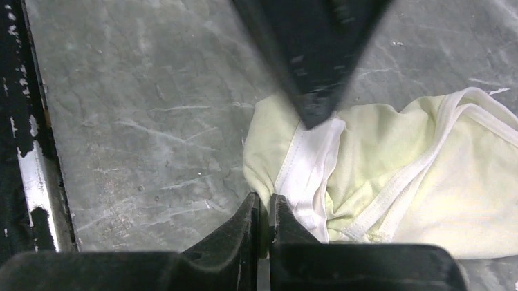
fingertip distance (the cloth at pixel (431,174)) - 9.2 cm
